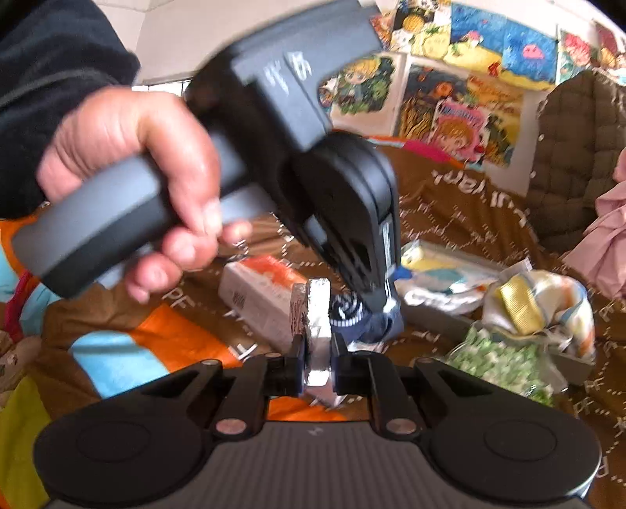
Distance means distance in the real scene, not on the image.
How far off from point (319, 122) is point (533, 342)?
333mm

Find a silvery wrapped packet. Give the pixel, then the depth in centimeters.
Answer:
(317,333), 12.1 centimeters

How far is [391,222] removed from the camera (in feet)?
0.382

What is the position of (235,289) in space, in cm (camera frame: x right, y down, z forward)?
(-9.1, 2.0, 31.6)

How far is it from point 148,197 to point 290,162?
58mm

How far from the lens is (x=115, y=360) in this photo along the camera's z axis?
0.606 ft

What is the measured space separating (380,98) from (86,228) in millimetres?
1349

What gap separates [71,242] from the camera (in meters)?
0.084

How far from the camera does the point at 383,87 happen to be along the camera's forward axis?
1.101 metres

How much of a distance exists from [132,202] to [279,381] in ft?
0.285

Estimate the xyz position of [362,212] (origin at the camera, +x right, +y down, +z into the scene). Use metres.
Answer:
(0.017, -0.022, 0.105)

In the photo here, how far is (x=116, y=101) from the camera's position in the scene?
7.9 cm

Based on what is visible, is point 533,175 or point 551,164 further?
point 533,175

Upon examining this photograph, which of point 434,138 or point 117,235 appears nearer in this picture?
point 117,235

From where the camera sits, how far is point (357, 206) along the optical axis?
10.4cm

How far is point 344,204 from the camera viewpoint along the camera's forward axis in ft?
0.361

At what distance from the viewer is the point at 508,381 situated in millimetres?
226

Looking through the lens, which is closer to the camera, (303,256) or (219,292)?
(219,292)
